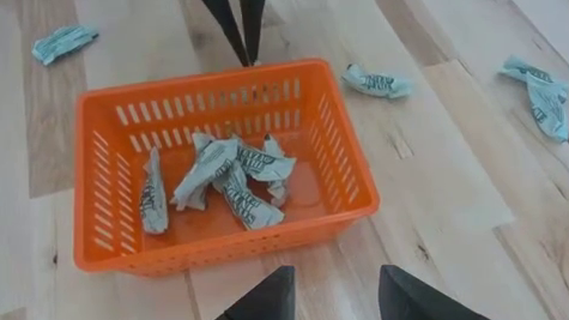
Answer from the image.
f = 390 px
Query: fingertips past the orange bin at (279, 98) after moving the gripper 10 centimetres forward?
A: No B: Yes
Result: A
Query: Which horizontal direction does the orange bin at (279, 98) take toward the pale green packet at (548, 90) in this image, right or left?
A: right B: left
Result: A
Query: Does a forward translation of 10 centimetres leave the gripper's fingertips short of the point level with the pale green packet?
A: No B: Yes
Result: B
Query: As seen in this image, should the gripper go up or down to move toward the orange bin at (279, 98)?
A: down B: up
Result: B
